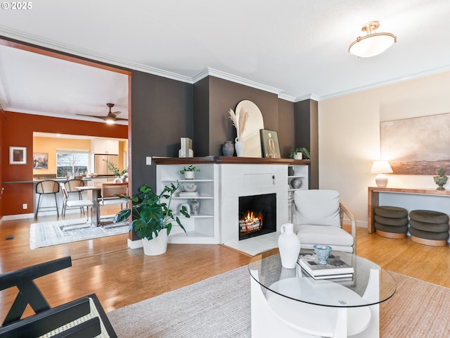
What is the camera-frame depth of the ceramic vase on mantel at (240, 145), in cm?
393.2
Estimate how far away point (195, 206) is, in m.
3.87
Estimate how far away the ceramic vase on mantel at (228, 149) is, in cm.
381.8
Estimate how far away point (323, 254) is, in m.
1.69
